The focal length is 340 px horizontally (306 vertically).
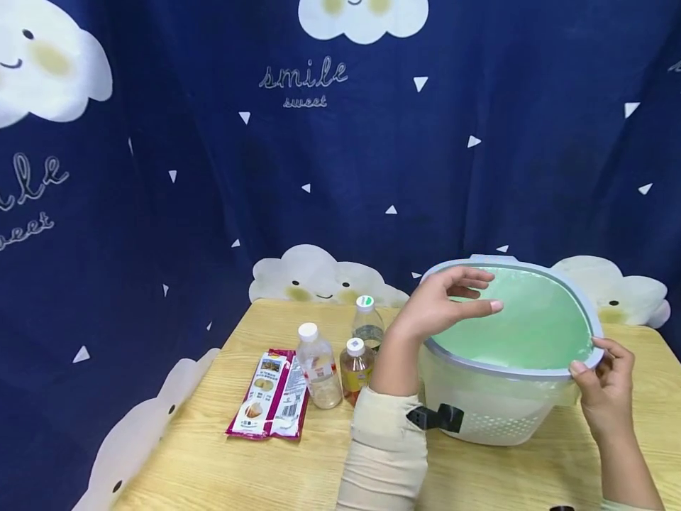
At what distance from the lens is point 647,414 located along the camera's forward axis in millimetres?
561

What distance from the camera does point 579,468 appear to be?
0.512m

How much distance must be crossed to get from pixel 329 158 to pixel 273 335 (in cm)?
49.5

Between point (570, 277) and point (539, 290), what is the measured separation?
0.674 ft

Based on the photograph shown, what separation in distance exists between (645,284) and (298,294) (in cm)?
78.9

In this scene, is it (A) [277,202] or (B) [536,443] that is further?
(A) [277,202]

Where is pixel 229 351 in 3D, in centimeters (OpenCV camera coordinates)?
(-25.9, 25.1, 82.1)

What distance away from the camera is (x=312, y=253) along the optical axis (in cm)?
81.1

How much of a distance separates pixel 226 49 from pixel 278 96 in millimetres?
101

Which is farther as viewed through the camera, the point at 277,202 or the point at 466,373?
the point at 277,202

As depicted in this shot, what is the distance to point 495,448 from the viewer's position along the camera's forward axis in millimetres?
561

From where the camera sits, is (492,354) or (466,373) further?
(492,354)

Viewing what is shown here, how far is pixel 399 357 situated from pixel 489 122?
1.451ft

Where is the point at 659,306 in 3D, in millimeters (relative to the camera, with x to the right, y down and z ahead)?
(708, 126, 702)

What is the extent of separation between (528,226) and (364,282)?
390 mm

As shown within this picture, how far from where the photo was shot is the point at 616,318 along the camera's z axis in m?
0.729

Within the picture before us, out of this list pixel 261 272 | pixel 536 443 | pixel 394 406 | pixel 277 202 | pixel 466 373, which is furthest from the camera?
pixel 261 272

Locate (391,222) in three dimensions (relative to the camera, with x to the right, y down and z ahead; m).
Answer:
(0.107, -0.076, 0.702)

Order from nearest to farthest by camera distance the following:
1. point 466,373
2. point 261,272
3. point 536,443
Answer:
point 466,373, point 536,443, point 261,272

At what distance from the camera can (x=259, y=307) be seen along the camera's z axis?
93.0 cm

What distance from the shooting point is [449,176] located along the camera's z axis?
60.4cm

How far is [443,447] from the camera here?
56.9 centimetres

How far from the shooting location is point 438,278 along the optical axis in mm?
377
